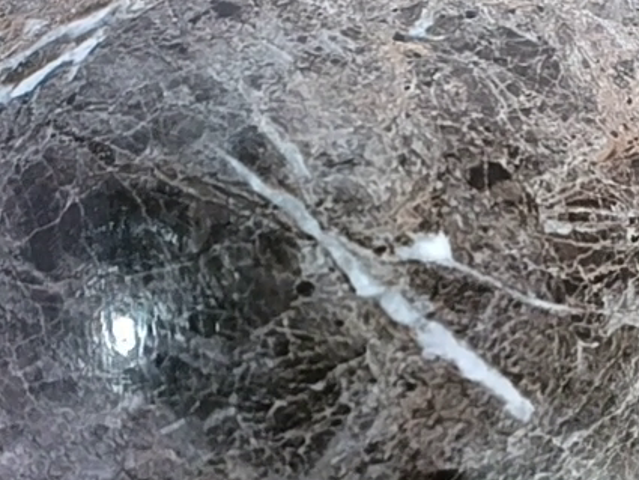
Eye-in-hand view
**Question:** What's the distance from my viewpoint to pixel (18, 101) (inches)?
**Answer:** 4.3 in.

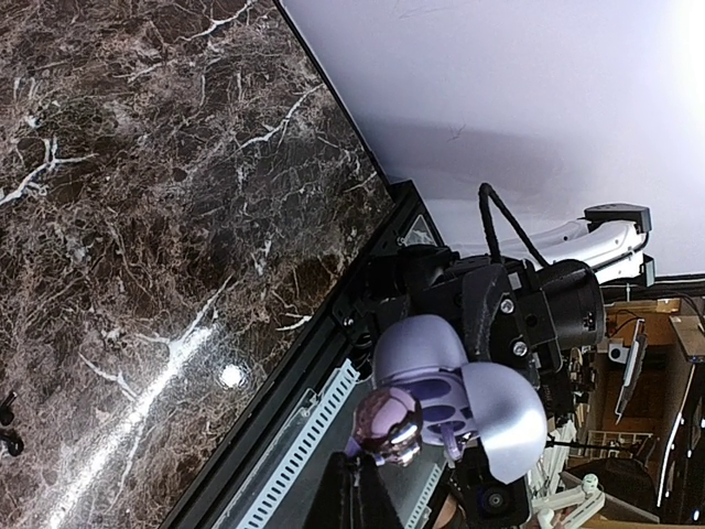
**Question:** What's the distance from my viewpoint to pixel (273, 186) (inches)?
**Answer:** 17.9 in.

